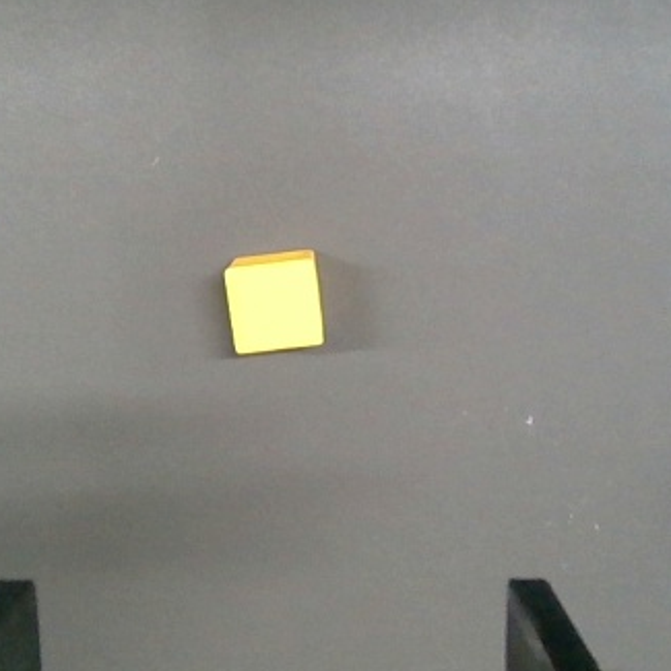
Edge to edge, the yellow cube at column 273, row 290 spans 5 cm.
